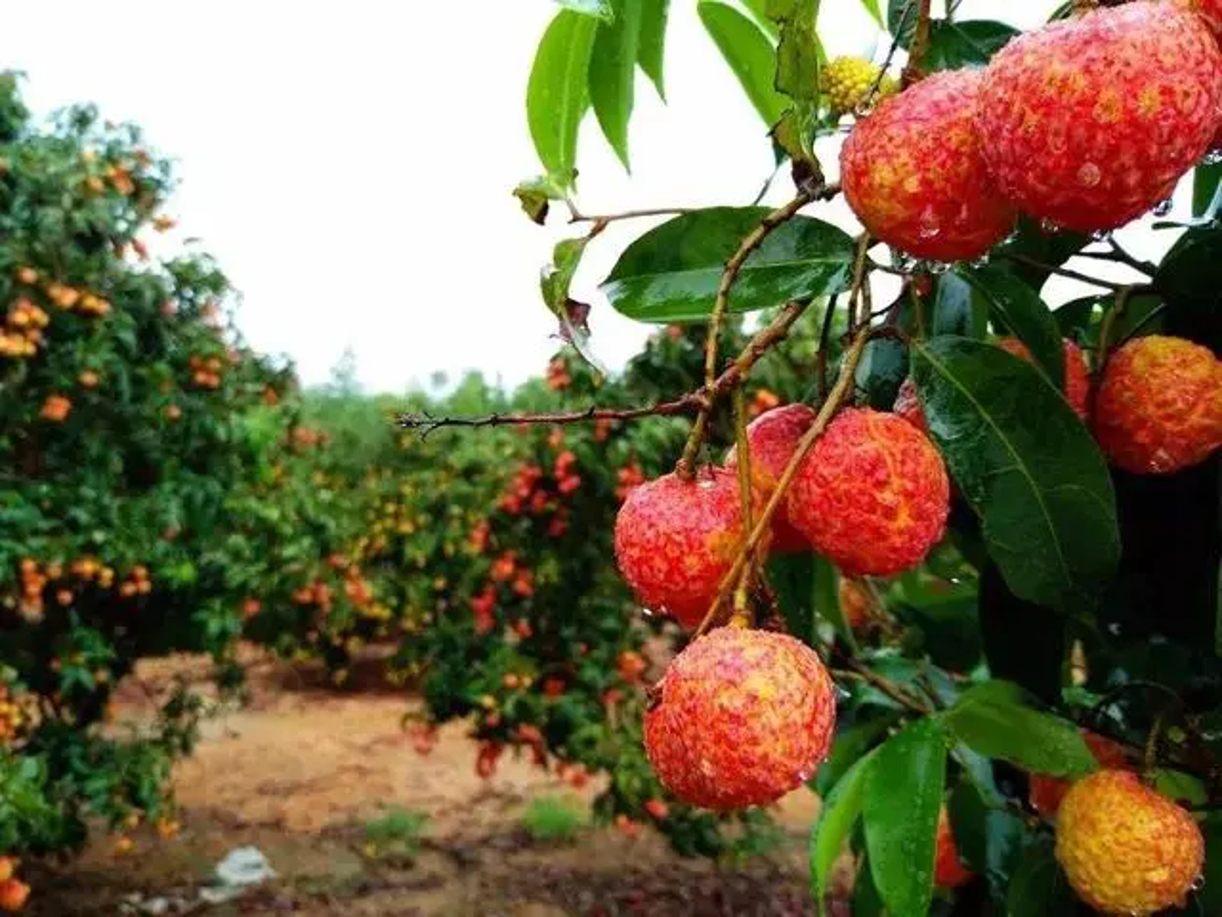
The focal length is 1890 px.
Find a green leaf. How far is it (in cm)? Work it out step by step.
Location: (1022, 469)
Endpoints: (948, 337), (1093, 598)
Size in pixels = sqrt((1093 - 948)^2 + (598 - 337)^2) = 299 px
Actual size: about 6.0 cm
Distance from the camera = focal length * actual size / size in pixels = 1890 * 6.0 / 299 = 37.9 cm
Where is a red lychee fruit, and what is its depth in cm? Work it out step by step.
Location: (927, 172)
Endpoints: (905, 90), (949, 260)
Size in pixels = sqrt((949 - 905)^2 + (260 - 90)^2) = 176 px
Actual size: about 3.1 cm
Distance from the camera = focal length * actual size / size in pixels = 1890 * 3.1 / 176 = 33.3 cm
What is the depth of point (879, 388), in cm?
45.6
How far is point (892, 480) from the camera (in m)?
0.35
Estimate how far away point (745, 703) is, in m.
0.32
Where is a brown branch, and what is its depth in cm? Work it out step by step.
Location: (629, 413)
Endpoints: (403, 428), (804, 310)
Size in pixels = sqrt((804 - 403)^2 + (428 - 310)^2) = 418 px
Actual size: about 7.6 cm
Distance from the camera = focal length * actual size / size in pixels = 1890 * 7.6 / 418 = 34.4 cm
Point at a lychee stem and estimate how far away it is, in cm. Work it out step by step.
Location: (789, 472)
Endpoints: (697, 637), (869, 331)
Size in pixels = sqrt((869 - 697)^2 + (637 - 331)^2) = 351 px
Actual size: about 6.5 cm
Distance from the camera = focal length * actual size / size in pixels = 1890 * 6.5 / 351 = 35.0 cm
